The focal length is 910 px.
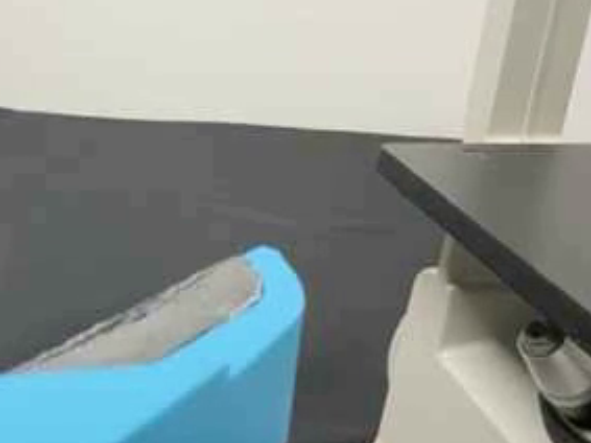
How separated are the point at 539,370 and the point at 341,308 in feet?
1.205

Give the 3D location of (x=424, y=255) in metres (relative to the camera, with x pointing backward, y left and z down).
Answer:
(-0.818, -0.110, 0.029)

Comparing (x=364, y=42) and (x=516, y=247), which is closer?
(x=516, y=247)

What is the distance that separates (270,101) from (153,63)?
15.8 centimetres

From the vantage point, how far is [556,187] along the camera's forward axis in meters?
0.384

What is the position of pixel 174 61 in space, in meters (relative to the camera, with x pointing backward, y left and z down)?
(-1.129, 0.151, -0.202)

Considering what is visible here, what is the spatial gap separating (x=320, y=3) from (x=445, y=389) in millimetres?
773

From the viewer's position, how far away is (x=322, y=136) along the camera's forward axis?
1.148 metres

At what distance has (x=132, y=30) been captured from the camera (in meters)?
1.105

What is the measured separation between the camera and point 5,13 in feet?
3.528

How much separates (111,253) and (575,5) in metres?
0.421

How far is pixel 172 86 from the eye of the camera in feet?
3.750

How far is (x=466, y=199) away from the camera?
1.160 feet

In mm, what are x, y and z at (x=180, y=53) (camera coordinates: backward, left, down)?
(-1125, 143, -212)

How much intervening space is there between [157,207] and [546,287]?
57.9cm

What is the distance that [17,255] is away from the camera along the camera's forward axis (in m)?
0.711

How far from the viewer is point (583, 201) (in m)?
0.371

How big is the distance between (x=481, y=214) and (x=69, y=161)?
643 millimetres

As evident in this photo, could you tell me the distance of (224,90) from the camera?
1154mm
